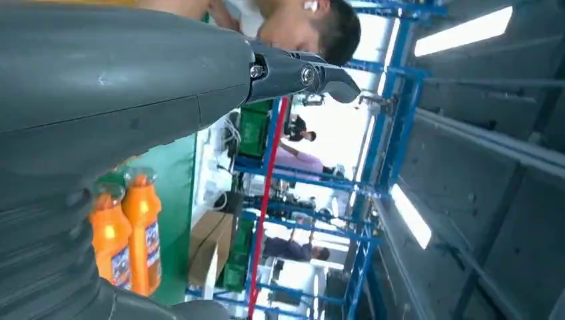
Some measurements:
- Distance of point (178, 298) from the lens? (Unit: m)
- 1.01 meters.
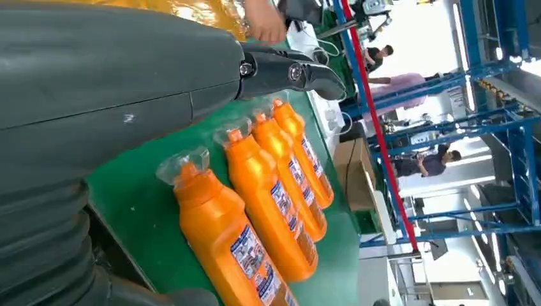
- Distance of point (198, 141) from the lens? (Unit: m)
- 0.40 meters.
